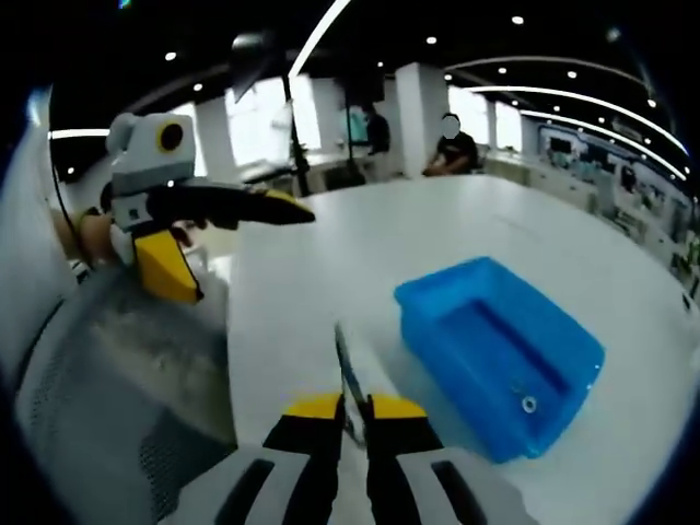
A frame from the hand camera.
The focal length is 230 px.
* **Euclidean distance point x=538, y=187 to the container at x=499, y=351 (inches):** 109.6
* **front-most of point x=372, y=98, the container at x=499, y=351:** container at x=499, y=351
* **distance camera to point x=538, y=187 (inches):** 71.4
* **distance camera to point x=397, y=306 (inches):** 9.9
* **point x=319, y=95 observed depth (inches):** 124.4
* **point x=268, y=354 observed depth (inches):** 8.3
